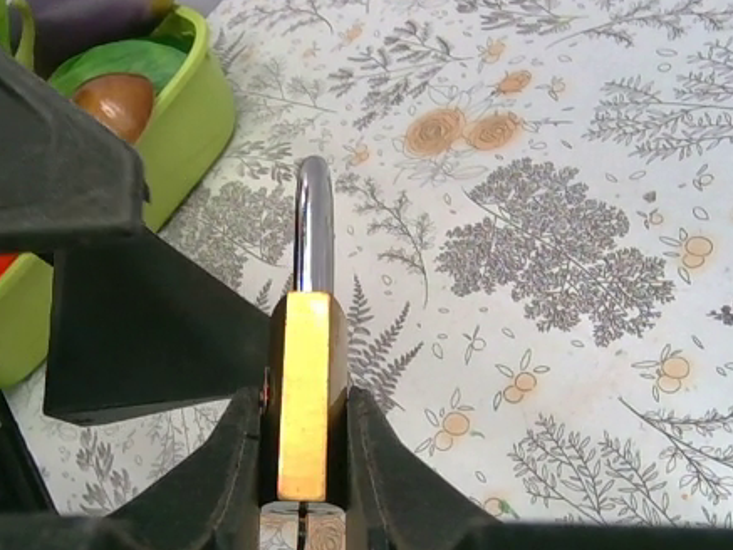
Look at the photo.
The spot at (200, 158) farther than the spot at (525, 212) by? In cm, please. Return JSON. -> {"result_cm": 14.6}
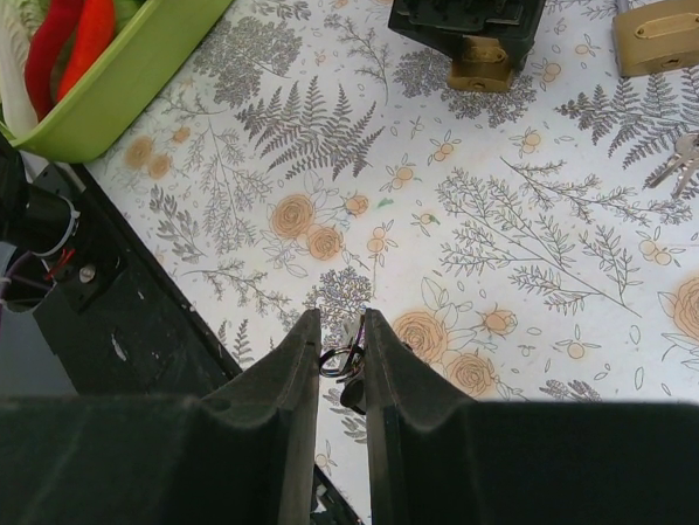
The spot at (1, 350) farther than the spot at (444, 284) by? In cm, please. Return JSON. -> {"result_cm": 14.9}
